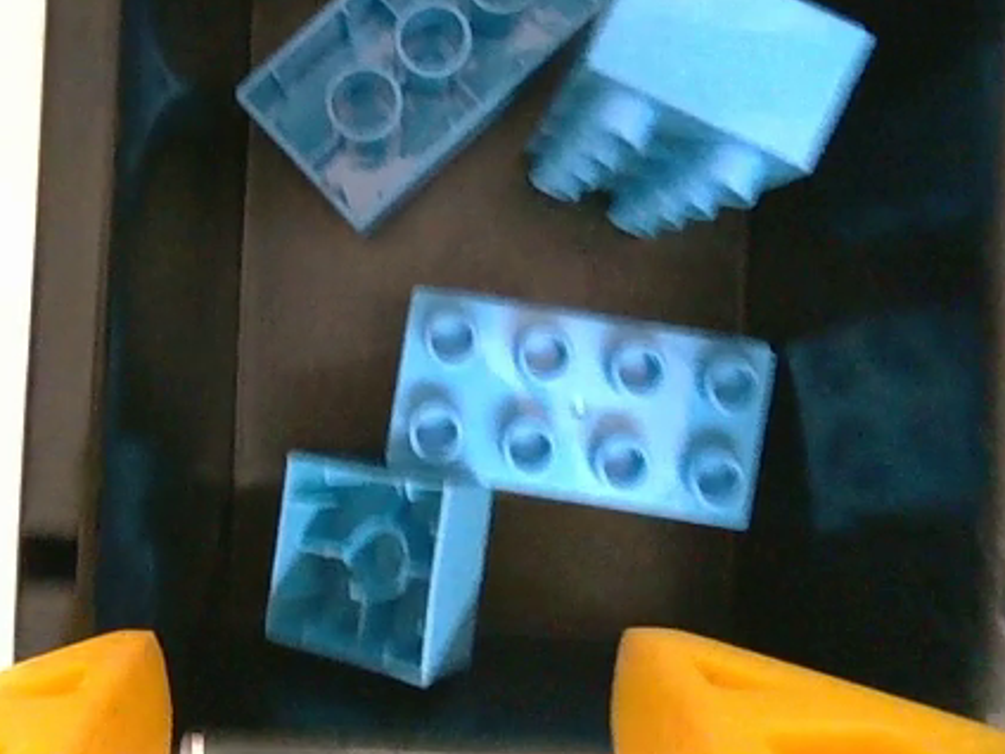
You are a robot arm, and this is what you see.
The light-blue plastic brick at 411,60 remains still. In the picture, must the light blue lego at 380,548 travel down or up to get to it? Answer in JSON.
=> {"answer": "up"}
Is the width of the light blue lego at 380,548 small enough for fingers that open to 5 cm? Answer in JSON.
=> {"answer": true}
